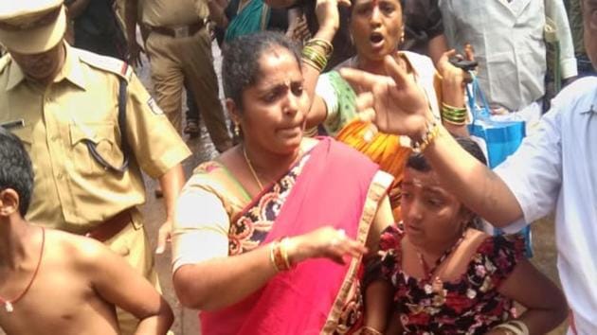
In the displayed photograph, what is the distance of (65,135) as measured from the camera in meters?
2.96

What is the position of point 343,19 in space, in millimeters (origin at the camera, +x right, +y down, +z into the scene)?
(186, -614, 3680)

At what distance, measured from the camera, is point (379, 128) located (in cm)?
213

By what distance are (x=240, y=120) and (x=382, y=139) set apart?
0.67m

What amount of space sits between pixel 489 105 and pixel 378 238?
5.46ft

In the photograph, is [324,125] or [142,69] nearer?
[324,125]

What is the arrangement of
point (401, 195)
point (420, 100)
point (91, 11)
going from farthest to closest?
point (91, 11) > point (401, 195) > point (420, 100)

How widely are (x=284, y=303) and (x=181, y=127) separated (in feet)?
15.0

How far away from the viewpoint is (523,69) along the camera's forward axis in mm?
3990

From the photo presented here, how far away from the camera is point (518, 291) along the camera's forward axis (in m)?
2.35

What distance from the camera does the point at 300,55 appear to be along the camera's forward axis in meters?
2.64

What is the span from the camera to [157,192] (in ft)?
19.6

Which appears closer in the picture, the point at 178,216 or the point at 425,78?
the point at 178,216

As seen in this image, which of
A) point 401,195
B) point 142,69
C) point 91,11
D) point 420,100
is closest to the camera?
point 420,100

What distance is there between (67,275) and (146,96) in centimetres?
81

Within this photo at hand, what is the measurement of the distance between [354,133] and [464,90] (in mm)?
492

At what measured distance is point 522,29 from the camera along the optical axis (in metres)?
3.97

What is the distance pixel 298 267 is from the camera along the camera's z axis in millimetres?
2305

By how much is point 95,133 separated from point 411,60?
1138 mm

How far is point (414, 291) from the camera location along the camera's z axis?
8.02ft

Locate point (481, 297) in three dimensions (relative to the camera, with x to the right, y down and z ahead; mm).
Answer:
(489, 347, 2369)

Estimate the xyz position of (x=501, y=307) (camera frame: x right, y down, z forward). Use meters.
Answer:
(0.55, 0.38, 2.39)

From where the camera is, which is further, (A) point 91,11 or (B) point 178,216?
(A) point 91,11
